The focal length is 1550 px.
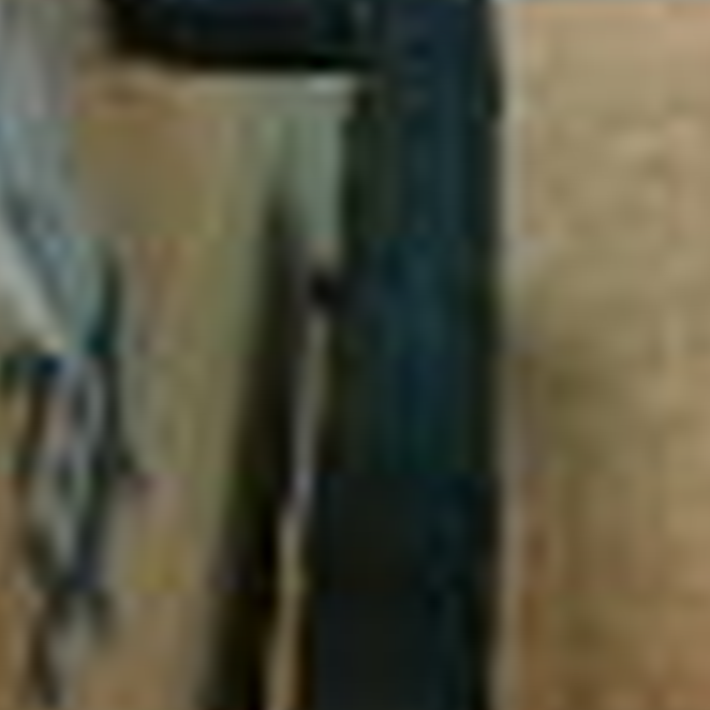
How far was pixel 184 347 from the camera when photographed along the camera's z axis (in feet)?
1.23

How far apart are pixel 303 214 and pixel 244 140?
6.5 centimetres

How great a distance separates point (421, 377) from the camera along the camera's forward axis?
24.2 centimetres

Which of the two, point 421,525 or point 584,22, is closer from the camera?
point 421,525

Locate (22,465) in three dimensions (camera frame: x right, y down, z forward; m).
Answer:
(-0.056, 0.019, 0.270)

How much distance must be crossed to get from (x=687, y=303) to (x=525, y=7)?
13.8cm

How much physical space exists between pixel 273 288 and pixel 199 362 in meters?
0.09

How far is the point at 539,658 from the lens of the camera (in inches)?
14.99

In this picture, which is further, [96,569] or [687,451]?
[687,451]

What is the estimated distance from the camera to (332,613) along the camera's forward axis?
0.22m

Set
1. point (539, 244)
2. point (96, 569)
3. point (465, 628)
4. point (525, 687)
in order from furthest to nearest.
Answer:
point (539, 244) > point (525, 687) > point (96, 569) > point (465, 628)

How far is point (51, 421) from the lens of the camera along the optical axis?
28.4 cm

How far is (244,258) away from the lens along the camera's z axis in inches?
17.16

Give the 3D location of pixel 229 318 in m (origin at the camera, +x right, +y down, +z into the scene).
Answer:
(-0.033, -0.010, 0.418)

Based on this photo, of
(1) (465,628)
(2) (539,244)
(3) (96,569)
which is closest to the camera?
(1) (465,628)

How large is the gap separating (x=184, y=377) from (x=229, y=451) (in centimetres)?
4.6

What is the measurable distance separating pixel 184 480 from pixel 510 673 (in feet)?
0.30

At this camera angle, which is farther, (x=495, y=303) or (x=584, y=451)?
(x=584, y=451)

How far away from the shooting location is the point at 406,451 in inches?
9.24

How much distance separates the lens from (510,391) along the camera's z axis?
429 millimetres

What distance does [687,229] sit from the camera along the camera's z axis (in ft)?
1.49

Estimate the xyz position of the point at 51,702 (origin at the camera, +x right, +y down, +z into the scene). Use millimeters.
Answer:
(-53, 61, 283)

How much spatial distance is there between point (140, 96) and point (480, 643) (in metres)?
0.17
